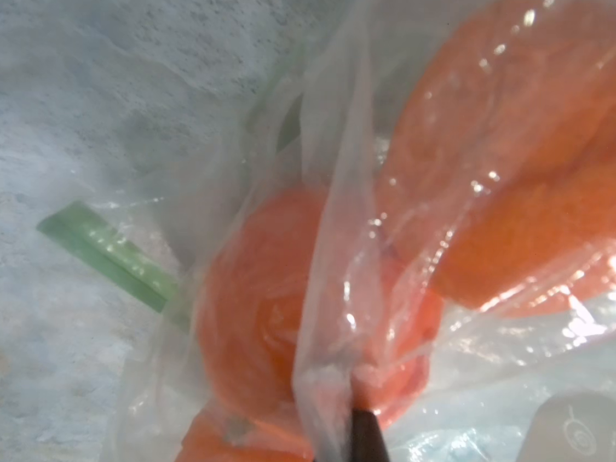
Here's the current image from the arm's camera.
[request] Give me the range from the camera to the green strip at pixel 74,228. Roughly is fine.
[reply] The depth is 5 in.
